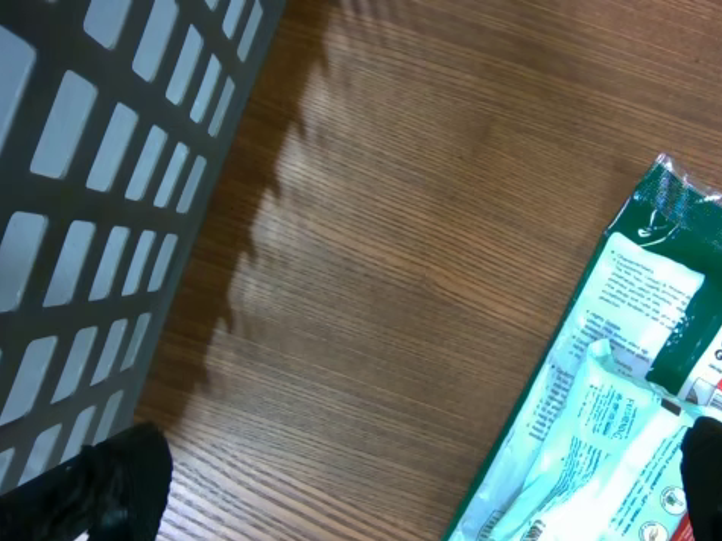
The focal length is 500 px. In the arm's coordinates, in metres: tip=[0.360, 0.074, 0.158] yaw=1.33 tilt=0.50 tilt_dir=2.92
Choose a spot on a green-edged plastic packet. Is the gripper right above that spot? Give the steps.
Green-edged plastic packet: pixel (718, 303)
Spot straight below the gripper: (426, 350)
Error right in the picture ≈ 0.151 m
Error up in the picture ≈ 0.028 m
Picture right, in the arm's axes = (cos(yaw), sin(yaw)) = (cos(1.33), sin(1.33)) = (0.238, 0.971)
Picture up, in the arm's axes = (-sin(yaw), cos(yaw)) = (-0.971, 0.238)
Move = error right · picture right + error up · picture up = 0.151 · (0.238, 0.971) + 0.028 · (-0.971, 0.238) = (0.009, 0.153) m
Target = tip + move = (0.360, 0.074) + (0.009, 0.153) = (0.369, 0.227) m
Length of the move = √(0.009² + 0.153²) = 0.153 m
Lined up (within 0.02 m)? 0.153 ≥ 0.02, so no
